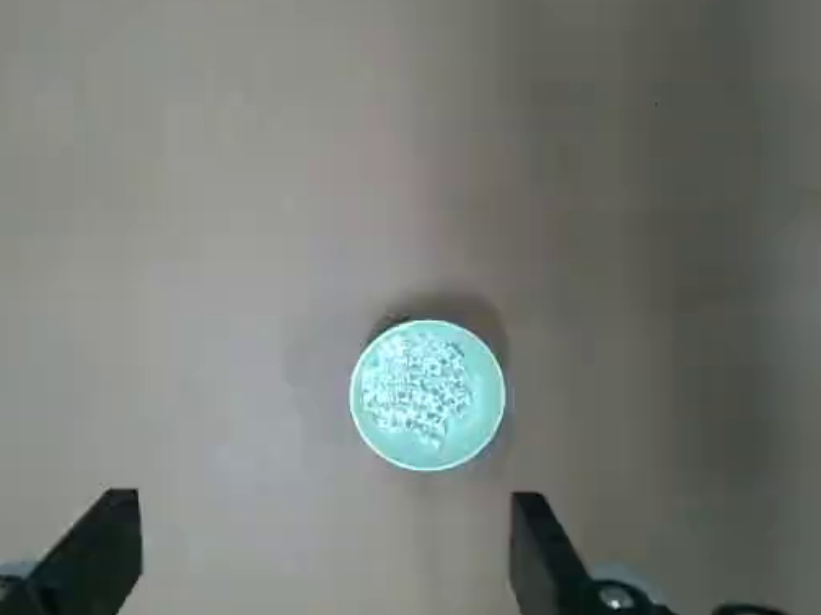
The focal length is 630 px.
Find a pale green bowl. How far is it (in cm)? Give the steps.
Location: (401, 449)
Edges: (351, 396), (505, 396)
Size in pixels = 505 − 351 = 154 px
Real size ≈ 13.7 cm
Depth = focal length × real size ÷ size in pixels = 630 × 13.7 ÷ 154 = 56.0 cm
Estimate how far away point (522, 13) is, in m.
0.567
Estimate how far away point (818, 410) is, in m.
0.598
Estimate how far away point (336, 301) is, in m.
0.598
